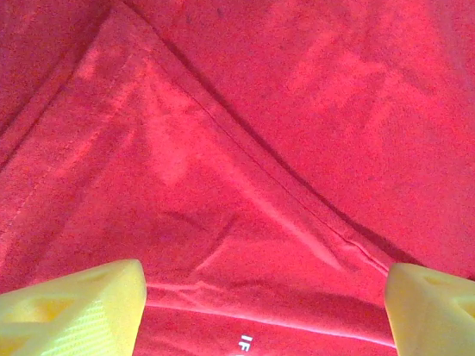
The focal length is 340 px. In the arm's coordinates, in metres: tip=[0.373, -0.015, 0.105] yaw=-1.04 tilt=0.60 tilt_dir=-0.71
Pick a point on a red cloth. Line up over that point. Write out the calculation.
Red cloth: pixel (321, 120)
Where the gripper would land: (166, 184)
Offset right in the picture ≈ 0.096 m
Offset up in the picture ≈ 0.024 m
Picture right, in the arm's axes = (cos(yaw), sin(yaw)) = (cos(-1.04), sin(-1.04)) = (0.506, -0.862)
Picture up, in the arm's axes = (-sin(yaw), cos(yaw)) = (0.862, 0.506)
Move = offset right × picture right + offset up × picture up = 0.096 × (0.506, -0.862) + 0.024 × (0.862, 0.506) = (0.069, -0.071) m
Goal = tip + move = (0.373, -0.015) + (0.069, -0.071) = (0.442, -0.086) m
Length of the move = √(0.069² + (-0.071)²) = 0.099 m
Lined up before moving (within 0.02 m)? 0.099 ≥ 0.02, so no
